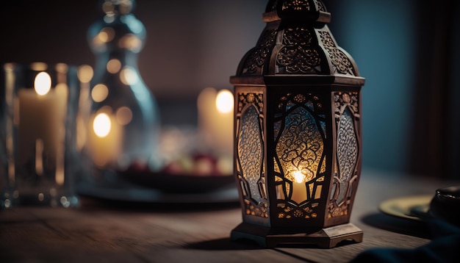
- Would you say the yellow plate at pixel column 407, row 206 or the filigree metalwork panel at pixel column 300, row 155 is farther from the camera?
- The yellow plate
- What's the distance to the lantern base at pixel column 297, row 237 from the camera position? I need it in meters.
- About 0.846 meters
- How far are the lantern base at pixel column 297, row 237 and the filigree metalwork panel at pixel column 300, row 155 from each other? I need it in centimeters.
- About 8.3 centimeters
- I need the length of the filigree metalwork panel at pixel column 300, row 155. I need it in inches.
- About 4.8 inches
